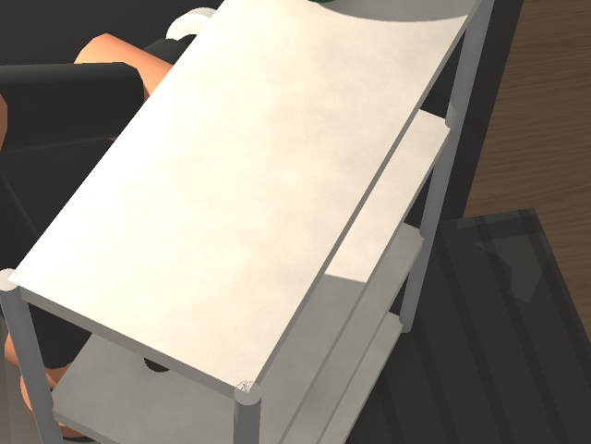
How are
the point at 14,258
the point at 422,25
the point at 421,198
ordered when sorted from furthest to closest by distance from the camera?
the point at 421,198
the point at 14,258
the point at 422,25

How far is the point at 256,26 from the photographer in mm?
872

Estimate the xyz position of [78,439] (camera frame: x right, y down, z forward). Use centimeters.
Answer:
(-23.3, 23.4, 124.6)

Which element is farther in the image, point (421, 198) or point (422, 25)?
point (421, 198)

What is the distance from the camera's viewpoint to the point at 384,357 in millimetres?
1304

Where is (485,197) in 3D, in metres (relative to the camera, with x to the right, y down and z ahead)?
(0.365, -0.047, 2.227)

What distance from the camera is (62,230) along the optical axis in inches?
29.71

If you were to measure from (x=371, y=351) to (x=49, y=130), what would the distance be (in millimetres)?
542

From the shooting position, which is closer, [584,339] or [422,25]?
[422,25]

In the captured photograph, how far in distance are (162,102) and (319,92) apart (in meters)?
0.113

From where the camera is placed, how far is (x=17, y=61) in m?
1.324

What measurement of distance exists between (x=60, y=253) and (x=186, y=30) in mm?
457

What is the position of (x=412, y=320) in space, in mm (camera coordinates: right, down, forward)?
(134, 112, 1326)

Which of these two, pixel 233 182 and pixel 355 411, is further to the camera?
pixel 355 411

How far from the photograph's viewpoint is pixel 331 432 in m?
1.247

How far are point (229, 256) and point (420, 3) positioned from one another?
0.278 meters

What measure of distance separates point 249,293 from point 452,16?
0.972ft

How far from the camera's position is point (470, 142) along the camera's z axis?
1.638m

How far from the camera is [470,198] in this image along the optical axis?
2.224 meters

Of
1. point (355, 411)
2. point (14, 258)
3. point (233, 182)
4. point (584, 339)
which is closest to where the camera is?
point (233, 182)

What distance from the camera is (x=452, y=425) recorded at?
1.277 meters

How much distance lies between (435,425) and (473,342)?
0.385 feet

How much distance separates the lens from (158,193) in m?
0.776
